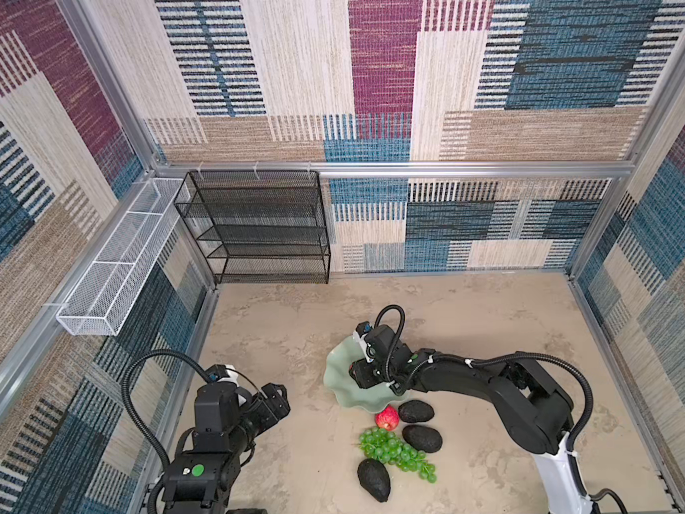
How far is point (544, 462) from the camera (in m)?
0.593
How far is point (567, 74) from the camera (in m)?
0.818
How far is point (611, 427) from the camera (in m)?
0.908
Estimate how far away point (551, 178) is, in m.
1.023
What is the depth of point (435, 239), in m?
1.176
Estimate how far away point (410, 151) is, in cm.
95.6
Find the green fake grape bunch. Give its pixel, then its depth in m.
(377, 442), 0.860 m
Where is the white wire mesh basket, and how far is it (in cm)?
(100, 301), 71.6 cm
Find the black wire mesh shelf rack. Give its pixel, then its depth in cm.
(257, 226), 112.7 cm
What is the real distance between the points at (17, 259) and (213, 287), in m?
0.649
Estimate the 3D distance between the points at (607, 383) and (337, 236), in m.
0.854
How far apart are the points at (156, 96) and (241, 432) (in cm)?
75.3
